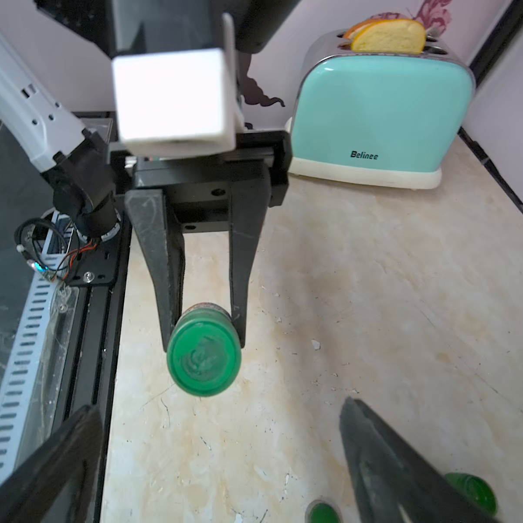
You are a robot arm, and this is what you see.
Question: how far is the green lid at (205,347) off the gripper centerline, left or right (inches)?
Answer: left: 0.3

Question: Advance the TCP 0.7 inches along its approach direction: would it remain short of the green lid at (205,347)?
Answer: yes

